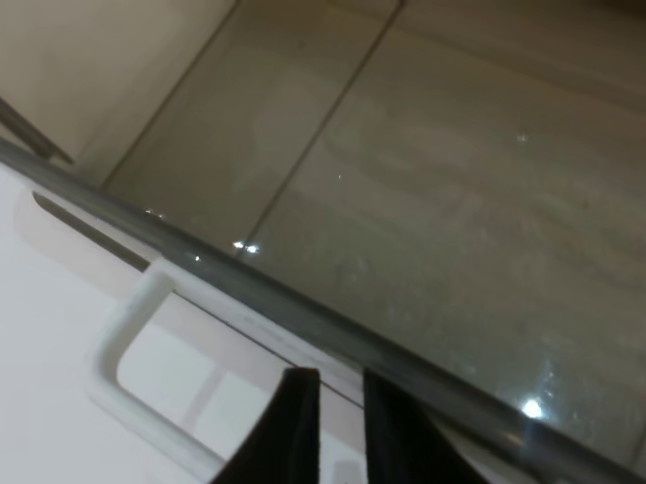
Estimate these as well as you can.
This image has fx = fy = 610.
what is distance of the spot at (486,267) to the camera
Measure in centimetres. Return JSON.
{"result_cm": 20.2}
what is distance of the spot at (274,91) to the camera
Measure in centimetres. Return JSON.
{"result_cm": 24.2}
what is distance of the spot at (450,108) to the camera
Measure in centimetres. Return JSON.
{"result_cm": 22.5}
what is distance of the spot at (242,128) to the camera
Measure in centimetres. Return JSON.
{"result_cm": 23.9}
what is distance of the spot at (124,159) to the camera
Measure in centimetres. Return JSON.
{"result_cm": 24.2}
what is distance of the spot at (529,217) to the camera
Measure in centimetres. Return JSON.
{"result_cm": 20.6}
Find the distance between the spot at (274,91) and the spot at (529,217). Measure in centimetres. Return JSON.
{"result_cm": 10.8}
